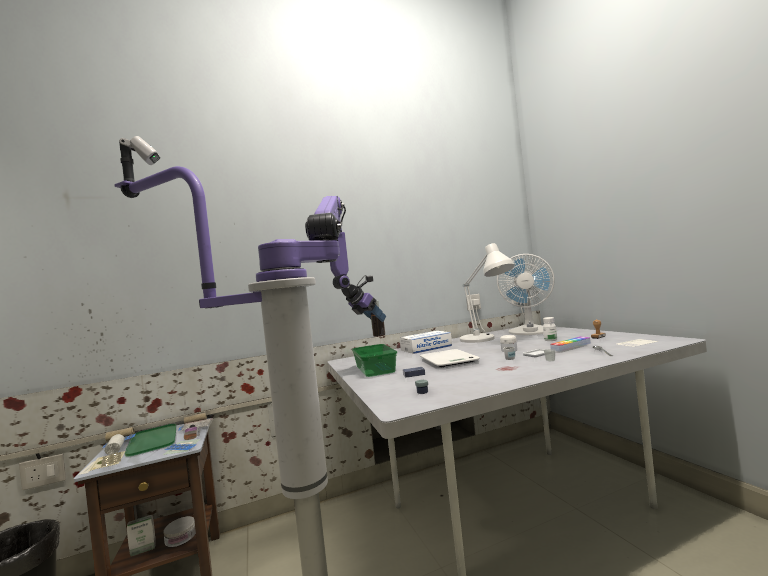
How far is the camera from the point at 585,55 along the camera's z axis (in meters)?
1.668

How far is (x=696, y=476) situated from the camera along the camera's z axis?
140.6cm

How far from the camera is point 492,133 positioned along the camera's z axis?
2030mm

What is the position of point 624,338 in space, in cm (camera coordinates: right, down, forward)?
(96.8, 20.3, 143.1)

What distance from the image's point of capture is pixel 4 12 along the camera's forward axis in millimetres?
1287

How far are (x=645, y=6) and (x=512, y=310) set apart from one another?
1427mm

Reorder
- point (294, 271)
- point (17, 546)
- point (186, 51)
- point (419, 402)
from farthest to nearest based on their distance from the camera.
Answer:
1. point (186, 51)
2. point (17, 546)
3. point (419, 402)
4. point (294, 271)

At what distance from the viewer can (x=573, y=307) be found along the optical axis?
1.877 metres

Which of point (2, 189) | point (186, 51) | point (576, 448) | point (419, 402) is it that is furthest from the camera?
point (576, 448)

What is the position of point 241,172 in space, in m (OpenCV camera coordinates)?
(-0.622, -0.504, 1.551)

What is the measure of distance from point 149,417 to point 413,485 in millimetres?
1167

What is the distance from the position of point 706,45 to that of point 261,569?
7.912 feet

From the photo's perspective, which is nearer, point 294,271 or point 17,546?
point 294,271

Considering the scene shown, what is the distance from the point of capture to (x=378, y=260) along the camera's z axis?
5.776ft

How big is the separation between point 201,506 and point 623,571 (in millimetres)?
1339

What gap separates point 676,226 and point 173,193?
6.608 ft

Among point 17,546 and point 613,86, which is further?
point 613,86

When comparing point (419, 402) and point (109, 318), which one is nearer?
point (419, 402)

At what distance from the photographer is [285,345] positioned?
856 mm

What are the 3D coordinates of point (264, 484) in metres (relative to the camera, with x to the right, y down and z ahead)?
(-0.515, 0.848, 1.534)

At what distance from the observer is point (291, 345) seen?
0.859 m

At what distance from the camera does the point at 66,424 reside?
1.303 metres

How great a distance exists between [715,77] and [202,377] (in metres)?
2.205
